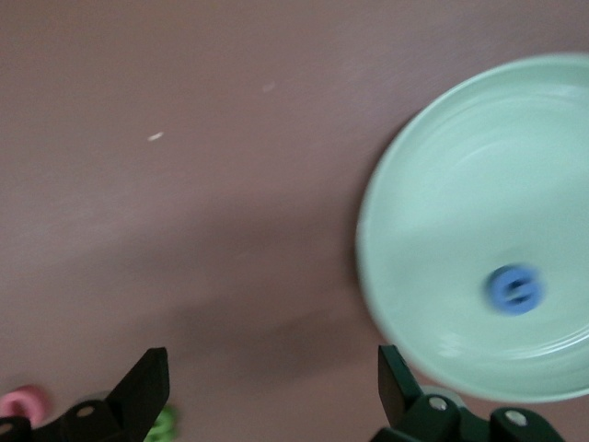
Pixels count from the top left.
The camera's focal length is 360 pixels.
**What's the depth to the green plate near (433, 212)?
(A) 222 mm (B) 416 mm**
(A)

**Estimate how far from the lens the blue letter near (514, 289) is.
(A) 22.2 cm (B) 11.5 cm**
(A)

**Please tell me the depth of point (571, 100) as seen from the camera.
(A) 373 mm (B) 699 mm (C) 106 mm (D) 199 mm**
(D)

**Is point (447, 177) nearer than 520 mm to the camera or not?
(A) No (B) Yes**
(B)

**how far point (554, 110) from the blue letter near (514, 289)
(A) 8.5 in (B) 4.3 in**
(B)

